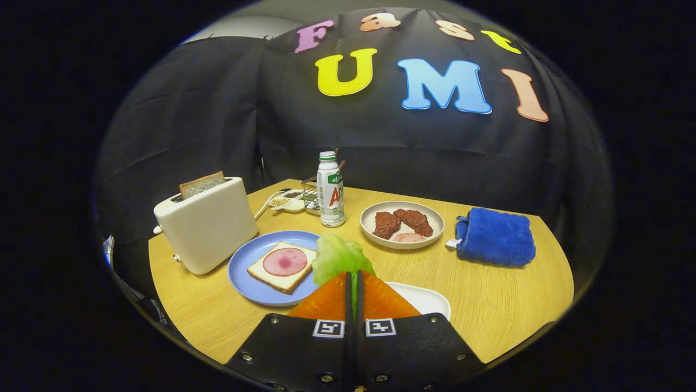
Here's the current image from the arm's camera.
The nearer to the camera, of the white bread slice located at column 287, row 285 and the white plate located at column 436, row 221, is the white bread slice.
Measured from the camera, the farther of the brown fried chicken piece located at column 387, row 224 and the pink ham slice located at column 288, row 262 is the brown fried chicken piece.
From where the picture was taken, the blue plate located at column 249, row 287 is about 8.8 inches away.
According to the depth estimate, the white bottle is 15.9 inches from the camera.
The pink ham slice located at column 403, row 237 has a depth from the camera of 15.0 inches.
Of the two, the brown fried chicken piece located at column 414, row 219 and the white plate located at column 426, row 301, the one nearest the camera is the white plate.
